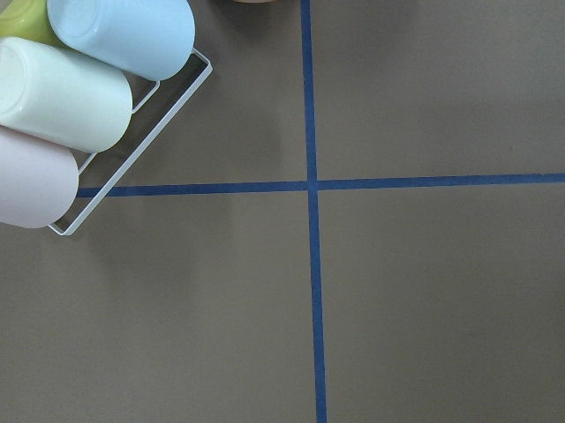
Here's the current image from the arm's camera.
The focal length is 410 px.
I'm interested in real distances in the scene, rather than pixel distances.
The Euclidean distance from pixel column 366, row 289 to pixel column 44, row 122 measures 31.1 cm.
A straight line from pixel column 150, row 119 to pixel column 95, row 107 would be 12.0 cm long.
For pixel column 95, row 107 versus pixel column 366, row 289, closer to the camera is pixel column 95, row 107.
